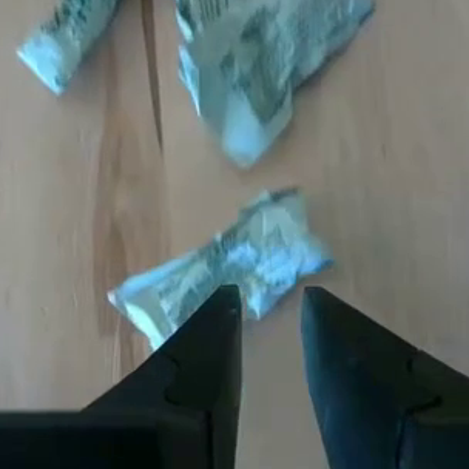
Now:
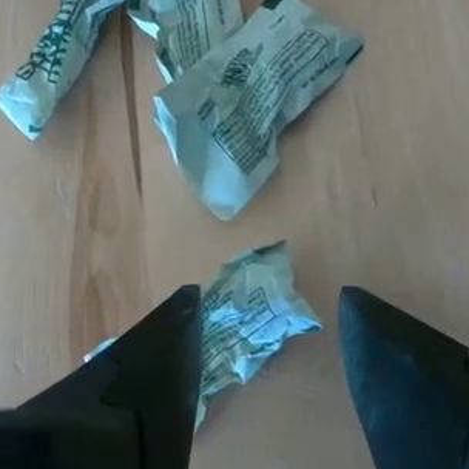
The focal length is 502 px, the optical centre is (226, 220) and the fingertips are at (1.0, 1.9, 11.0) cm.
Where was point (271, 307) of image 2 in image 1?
[286, 247]
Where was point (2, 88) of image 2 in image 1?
[27, 44]
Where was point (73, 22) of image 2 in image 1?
out of view
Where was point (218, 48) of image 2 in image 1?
[236, 6]
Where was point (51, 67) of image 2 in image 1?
[76, 24]
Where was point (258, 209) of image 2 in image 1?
[274, 157]
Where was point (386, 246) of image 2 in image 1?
[393, 191]
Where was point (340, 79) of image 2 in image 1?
[353, 38]
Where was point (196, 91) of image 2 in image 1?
[217, 46]
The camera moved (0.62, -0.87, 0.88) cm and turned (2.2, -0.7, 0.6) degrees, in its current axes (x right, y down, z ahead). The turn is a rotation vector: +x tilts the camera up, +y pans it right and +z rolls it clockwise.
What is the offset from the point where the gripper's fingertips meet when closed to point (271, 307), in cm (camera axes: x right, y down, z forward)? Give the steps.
Same point in image 1: (286, 247)
Lens distortion: small
Corrected for the turn = (286, 247) rotated by (-2.2, 0.7, -0.6) degrees = (293, 266)
Shift in y = 266 - 307 = -41 px
Pixels from centre = 266 - 220 = 46 px
Depth = (focal length * move down - pixels from centre * move ahead) / shift = (502 * (-0.87) - 46 * 0.88) / (-41) = (-436.74 - 40.48) / (-41) = -477.22 / (-41) = 11.6 cm
Right of the camera = (x - centre x) * depth / focal length = (271 - 226) * 11.6 / 502 = 1.0 cm
Down from the camera = (y - centre y) * depth / focal length = (307 - 220) * 11.6 / 502 = 2.0 cm
Offset = (right, down, depth) - fingertips = (1.0, 2.0, 11.6) - (1.0, 1.9, 11.0) = (0.0, 0.1, 0.6) cm
Would closing now pinch that exact spot? maybe
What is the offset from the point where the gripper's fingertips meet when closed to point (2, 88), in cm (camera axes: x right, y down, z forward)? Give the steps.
Same point in image 1: (27, 44)
Lens distortion: small
Corrected for the turn = (27, 44) rotated by (-2.2, 0.7, -0.6) degrees = (35, 68)
Shift in x = 35 - 2 = 33 px
Pixels from centre = 35 - 226 = -191 px
Depth = (focal length * move right - pixels from centre * move ahead) / shift = (502 * 0.62 - (-191) * 0.88) / 33 = (311.24 - (-168.08)) / 33 = 479.32 / 33 = 14.5 cm
Right of the camera = (x - centre x) * depth / focal length = (2 - 226) * 14.5 / 502 = -6.5 cm
Down from the camera = (y - centre y) * depth / focal length = (88 - 220) * 14.5 / 502 = -3.8 cm
Offset = (right, down, depth) - fingertips = (-6.5, -3.8, 14.5) - (1.0, 1.9, 11.0) = (-7.5, -5.7, 3.5) cm
Would closing now pinch that exact spot? no
